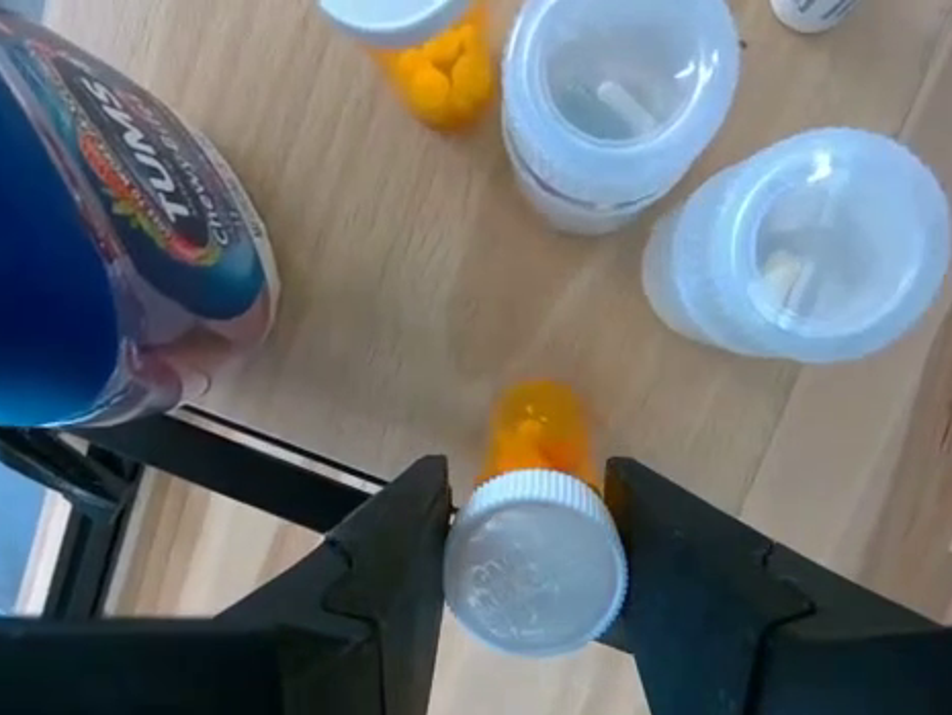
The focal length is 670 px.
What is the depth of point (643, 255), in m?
0.15
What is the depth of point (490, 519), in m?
0.09
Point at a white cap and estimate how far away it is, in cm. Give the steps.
Pixel: (535, 545)
Endpoints: (536, 470), (536, 656)
Span in pixels = 656 - 470 = 186 px
Physical span ≈ 2.5 cm
Depth = focal length × physical span / span in pixels = 670 × 2.5 / 186 = 9.0 cm
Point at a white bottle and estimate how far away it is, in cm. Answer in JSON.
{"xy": [617, 166], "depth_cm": 9.6}
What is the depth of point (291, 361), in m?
0.16
